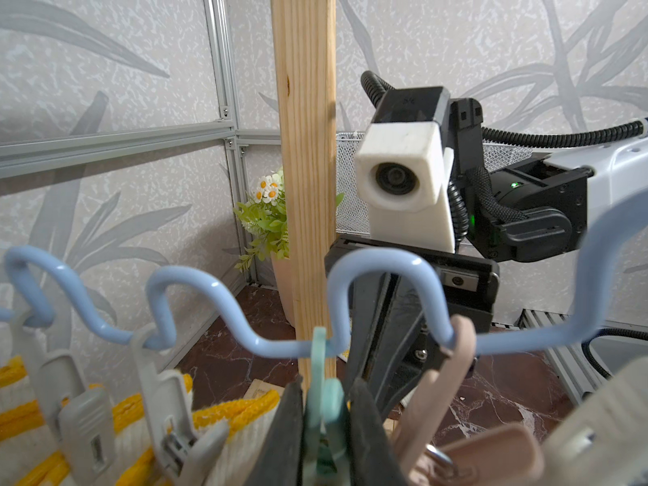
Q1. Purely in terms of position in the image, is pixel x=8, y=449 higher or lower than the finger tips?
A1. lower

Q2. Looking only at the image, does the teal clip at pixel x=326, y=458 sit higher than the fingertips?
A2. no

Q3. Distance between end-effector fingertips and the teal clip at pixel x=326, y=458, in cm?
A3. roughly 3.1 centimeters

